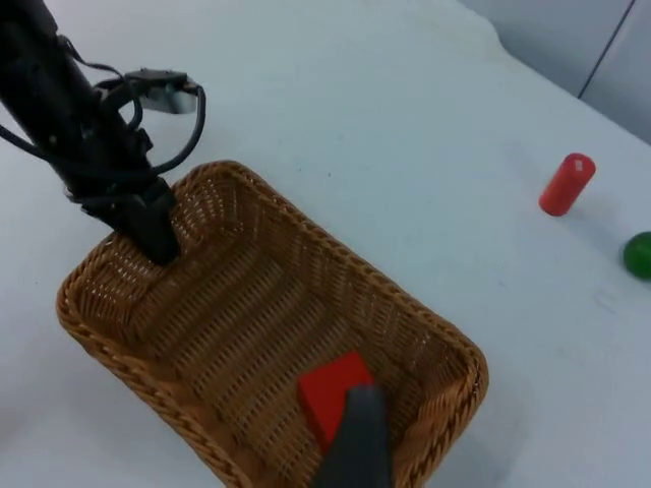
Okay, how far behind the spot at (598,273) does the spot at (385,75) sit in cm? -> 11.8 centimetres
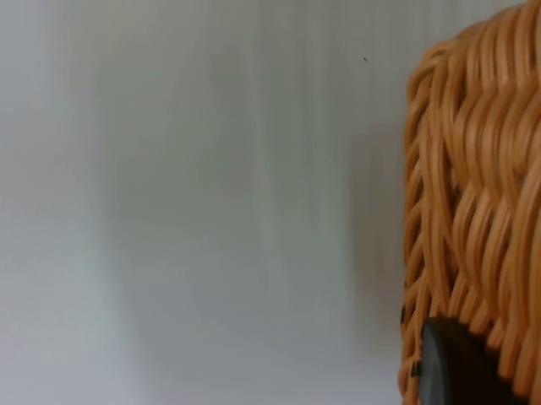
Okay, how far behind the spot at (438,361) does the spot at (276,223) sit in cm? -> 8.5 centimetres
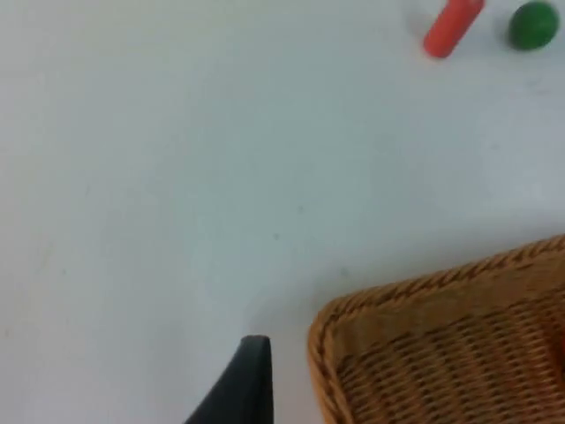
Okay, how far behind the spot at (178,260) does the spot at (334,63) sit in cm? -> 10.1 centimetres
